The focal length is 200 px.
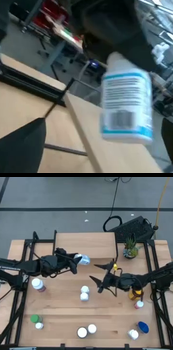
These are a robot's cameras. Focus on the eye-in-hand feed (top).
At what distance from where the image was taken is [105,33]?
0.592 ft

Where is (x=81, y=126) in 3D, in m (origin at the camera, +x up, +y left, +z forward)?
(-0.065, 0.008, 0.316)

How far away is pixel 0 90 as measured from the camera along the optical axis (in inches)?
20.01

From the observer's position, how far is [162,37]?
497.2 cm

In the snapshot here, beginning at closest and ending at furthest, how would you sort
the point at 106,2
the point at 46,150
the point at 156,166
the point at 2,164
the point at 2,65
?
the point at 2,164 < the point at 106,2 < the point at 156,166 < the point at 46,150 < the point at 2,65

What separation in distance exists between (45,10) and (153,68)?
378.2 cm

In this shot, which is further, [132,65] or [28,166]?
[132,65]

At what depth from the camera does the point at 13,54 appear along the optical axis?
9.377ft

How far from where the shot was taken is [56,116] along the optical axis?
59.0cm

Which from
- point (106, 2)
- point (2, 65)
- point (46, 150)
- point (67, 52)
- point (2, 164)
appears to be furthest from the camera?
point (67, 52)

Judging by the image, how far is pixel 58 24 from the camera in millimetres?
2600

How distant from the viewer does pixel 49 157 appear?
428mm

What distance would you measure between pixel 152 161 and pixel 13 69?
1.511 feet

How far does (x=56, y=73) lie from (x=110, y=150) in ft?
10.314

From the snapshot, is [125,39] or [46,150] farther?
[46,150]

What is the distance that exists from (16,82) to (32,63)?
2568mm

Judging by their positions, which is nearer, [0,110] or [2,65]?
[0,110]

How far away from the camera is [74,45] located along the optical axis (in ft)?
7.862

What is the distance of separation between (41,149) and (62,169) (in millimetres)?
362

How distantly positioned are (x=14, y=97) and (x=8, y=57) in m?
0.224

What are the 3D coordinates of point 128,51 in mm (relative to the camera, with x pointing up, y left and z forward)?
(32, -38, 179)

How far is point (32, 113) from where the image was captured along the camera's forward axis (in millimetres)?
518

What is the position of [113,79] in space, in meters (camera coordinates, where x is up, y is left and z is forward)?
(0.006, -0.023, 0.172)
